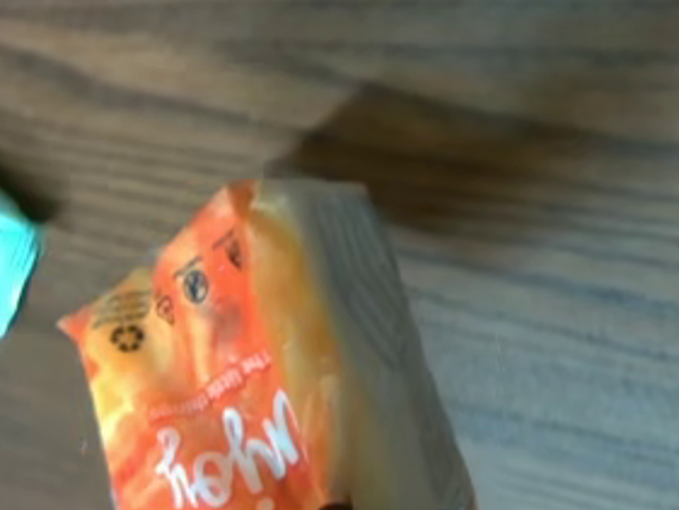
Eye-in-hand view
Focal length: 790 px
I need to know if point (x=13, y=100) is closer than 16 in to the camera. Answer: Yes.
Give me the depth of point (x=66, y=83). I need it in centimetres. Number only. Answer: 17.7
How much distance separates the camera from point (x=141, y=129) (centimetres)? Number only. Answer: 17.4
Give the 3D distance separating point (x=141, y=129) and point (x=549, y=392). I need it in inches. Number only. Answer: 4.1
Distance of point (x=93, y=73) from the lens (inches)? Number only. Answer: 6.8
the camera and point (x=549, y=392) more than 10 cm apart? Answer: Yes.
